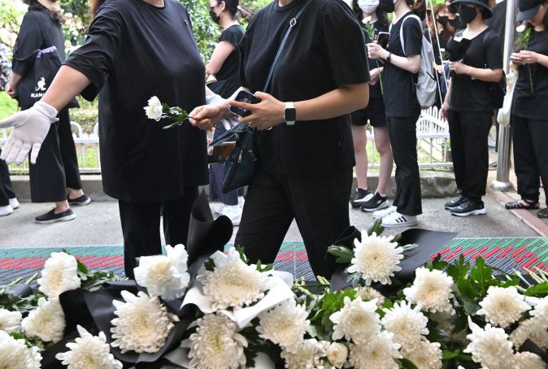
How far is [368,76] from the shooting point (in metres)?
1.78

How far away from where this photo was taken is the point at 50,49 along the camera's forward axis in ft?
13.6

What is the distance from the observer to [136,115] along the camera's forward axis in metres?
1.99

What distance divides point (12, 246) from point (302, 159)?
9.78 feet

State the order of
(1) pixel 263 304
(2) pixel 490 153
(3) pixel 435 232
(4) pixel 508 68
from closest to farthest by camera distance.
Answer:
(1) pixel 263 304
(3) pixel 435 232
(4) pixel 508 68
(2) pixel 490 153

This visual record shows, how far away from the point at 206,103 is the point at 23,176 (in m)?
3.74

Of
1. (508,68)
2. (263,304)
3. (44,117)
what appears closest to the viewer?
(263,304)

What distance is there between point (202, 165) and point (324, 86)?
671 millimetres

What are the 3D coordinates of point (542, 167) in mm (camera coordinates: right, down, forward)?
(1994, -124, 4322)

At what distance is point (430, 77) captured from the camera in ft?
13.2

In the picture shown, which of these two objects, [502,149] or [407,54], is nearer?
[407,54]

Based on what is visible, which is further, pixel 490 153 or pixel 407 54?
pixel 490 153

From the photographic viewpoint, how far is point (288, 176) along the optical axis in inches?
73.0

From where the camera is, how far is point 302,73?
1755 mm

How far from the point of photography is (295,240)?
4.04 m

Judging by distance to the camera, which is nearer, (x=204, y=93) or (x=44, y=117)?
(x=44, y=117)

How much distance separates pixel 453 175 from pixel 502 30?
154cm

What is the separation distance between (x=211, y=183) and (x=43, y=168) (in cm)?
135

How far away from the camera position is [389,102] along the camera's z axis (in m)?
4.07

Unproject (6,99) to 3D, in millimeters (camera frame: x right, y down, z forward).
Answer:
(-4401, -1395, 9303)

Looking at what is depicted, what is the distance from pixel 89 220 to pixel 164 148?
2809mm

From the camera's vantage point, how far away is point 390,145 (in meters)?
4.43

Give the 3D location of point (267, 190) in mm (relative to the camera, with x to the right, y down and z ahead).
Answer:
(-22, 21, 1934)
